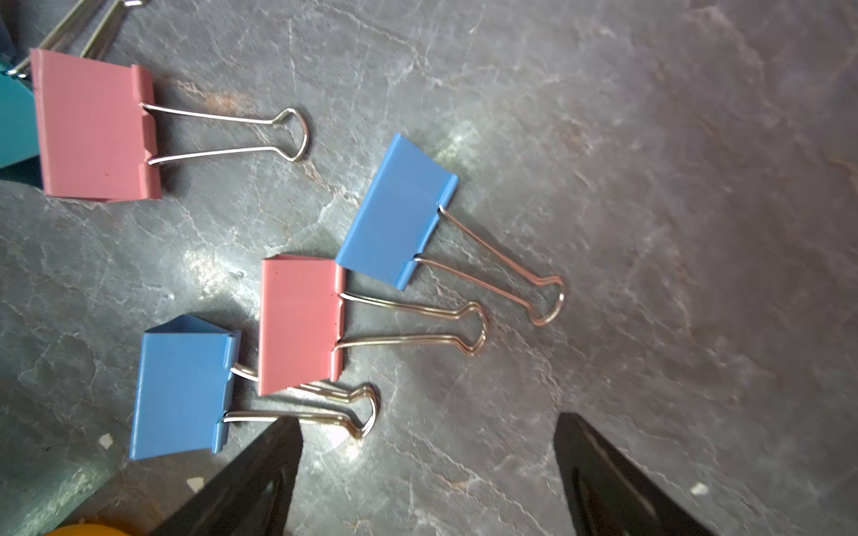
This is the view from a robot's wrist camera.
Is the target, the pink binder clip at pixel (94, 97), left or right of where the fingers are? I'm going with left.
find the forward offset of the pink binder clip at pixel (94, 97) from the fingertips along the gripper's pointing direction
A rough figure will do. 3 in.
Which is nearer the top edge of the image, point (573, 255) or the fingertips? Point (573, 255) is nearer the top of the image than the fingertips.
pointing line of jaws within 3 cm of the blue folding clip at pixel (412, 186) no
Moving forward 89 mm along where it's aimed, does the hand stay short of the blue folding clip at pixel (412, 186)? no
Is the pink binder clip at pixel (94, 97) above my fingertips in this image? Yes.
